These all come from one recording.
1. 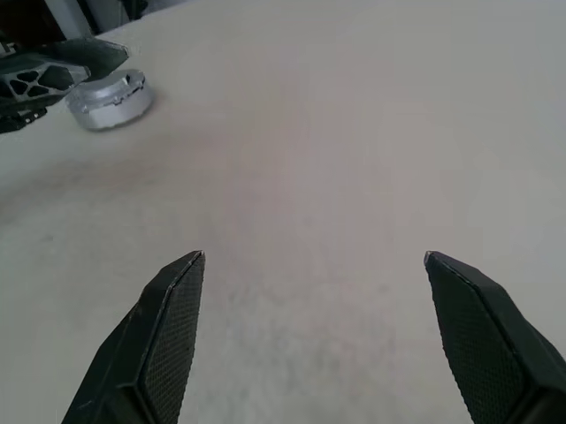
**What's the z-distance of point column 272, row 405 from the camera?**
6.3 in

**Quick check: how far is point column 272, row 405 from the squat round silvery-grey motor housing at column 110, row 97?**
13.7 in

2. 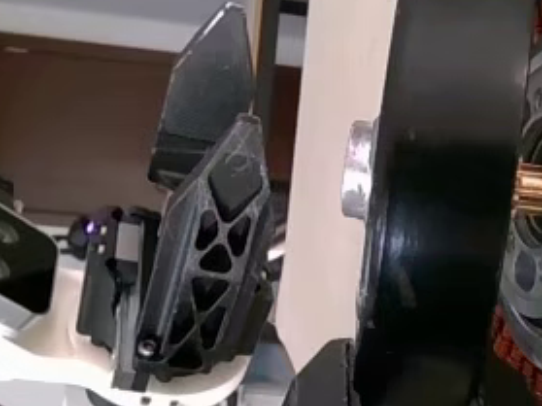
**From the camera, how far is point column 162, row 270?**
7.6 in

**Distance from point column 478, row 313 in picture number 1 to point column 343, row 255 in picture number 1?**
5.3 in

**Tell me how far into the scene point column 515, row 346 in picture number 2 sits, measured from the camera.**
5.1 in

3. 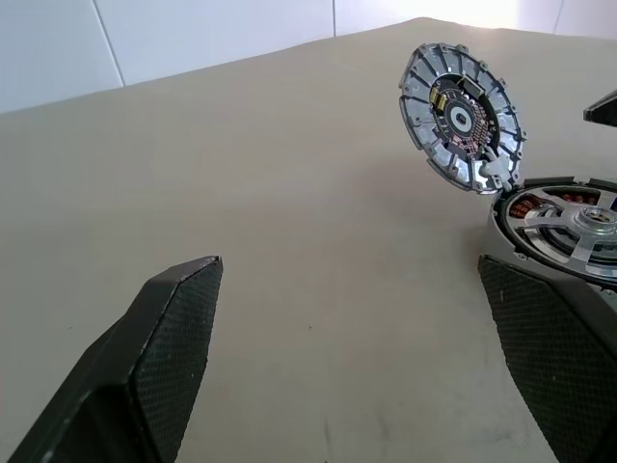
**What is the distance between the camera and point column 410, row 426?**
5.3 in

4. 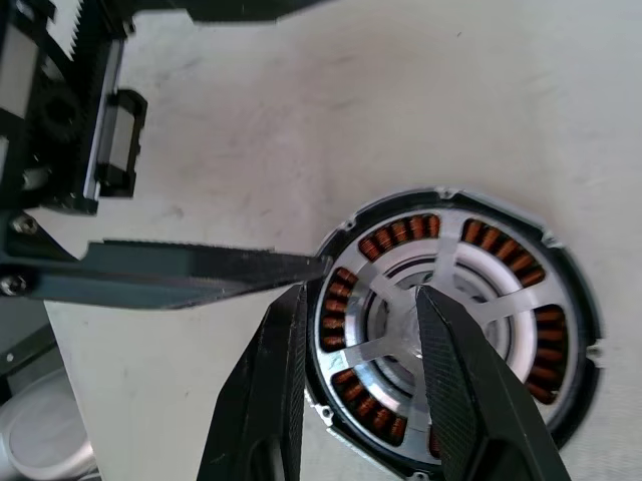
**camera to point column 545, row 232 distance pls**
4.5 in

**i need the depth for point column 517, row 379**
2.8 in

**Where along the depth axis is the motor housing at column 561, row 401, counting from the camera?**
4.5 in

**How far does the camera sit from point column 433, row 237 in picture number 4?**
4.8 in

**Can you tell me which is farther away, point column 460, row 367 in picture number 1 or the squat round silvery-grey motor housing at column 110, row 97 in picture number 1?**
The squat round silvery-grey motor housing at column 110, row 97 in picture number 1

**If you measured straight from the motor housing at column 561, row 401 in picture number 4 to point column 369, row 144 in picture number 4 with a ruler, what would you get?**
4.5 in

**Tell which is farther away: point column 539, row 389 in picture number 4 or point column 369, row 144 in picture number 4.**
Point column 369, row 144 in picture number 4

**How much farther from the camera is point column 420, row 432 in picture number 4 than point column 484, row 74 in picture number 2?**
1.4 in

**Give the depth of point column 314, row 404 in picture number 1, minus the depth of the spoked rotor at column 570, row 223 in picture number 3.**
-1.1 in

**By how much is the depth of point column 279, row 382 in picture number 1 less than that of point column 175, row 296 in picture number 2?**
1.0 in

